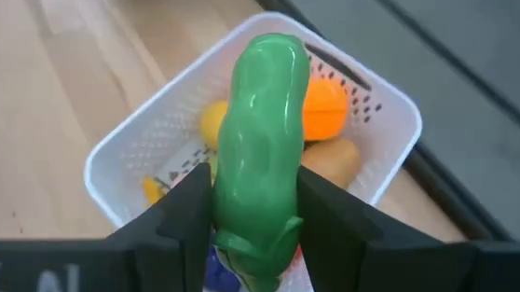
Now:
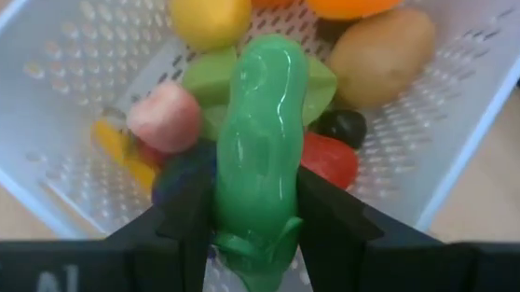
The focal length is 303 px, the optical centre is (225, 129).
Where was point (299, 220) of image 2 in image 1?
on the gripper
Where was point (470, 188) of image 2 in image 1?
hidden
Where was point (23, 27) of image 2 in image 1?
[125, 131]
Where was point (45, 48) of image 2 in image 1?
[130, 142]
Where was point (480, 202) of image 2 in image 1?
hidden
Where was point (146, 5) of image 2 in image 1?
[186, 118]
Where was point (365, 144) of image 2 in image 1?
hidden
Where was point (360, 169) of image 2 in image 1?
hidden
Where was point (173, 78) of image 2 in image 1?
[193, 164]
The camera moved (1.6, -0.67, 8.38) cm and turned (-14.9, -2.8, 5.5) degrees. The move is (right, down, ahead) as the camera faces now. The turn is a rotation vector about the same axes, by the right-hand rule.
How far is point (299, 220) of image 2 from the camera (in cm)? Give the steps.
In image 1: it moves with the camera, so can't triangulate
Depth ≈ 9.1 cm
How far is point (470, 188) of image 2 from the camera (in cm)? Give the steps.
In image 1: hidden, so can't triangulate
Depth ≈ 17.8 cm
